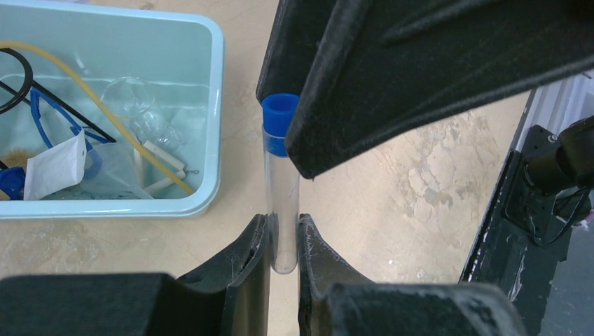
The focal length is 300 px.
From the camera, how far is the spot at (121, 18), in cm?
The spot at (121, 18) sits about 30.5 cm away.
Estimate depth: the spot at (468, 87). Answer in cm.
Maybe 6.0 cm.
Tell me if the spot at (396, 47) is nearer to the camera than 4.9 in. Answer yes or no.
Yes
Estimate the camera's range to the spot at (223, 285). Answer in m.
I'd say 0.067 m.
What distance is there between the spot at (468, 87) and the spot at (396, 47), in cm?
It's about 1.7 cm.
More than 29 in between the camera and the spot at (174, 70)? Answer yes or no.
No
